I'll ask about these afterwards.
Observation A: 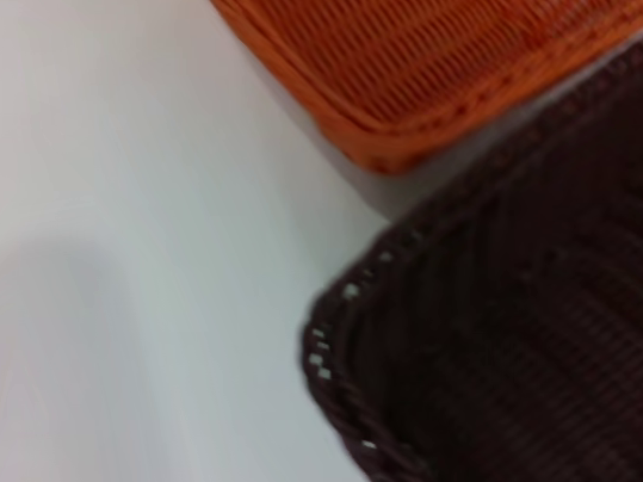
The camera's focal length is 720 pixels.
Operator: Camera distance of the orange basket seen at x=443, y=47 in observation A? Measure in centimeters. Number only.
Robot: 41.6
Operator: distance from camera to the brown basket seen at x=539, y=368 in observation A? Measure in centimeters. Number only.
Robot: 34.3
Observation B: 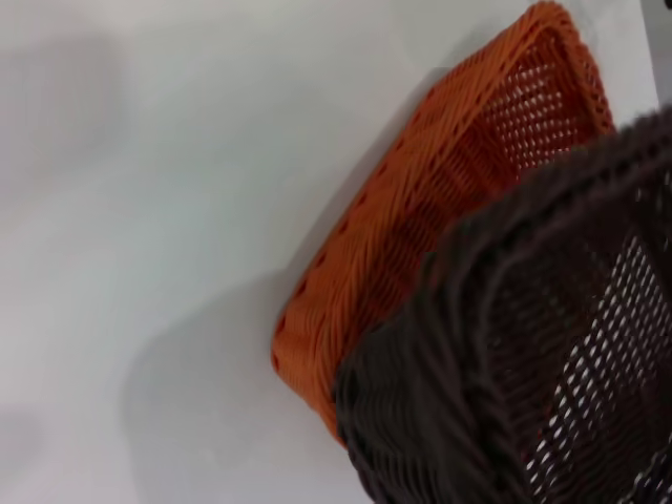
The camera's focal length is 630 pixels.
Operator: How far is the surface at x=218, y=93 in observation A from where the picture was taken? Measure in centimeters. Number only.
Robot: 40.0
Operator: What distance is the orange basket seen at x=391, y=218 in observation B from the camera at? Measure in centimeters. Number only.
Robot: 31.9
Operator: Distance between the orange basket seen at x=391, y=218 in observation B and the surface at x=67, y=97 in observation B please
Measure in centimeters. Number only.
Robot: 15.8
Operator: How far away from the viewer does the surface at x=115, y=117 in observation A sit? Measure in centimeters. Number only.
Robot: 38.9
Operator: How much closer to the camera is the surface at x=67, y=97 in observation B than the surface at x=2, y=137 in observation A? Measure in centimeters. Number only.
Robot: 9.7
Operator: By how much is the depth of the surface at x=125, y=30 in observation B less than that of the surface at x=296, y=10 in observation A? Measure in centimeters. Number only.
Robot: 12.1
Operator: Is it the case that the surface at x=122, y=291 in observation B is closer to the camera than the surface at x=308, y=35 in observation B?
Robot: yes
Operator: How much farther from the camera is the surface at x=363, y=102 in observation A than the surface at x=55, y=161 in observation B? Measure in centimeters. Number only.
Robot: 11.7
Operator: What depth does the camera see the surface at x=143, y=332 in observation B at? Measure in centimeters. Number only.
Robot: 31.7
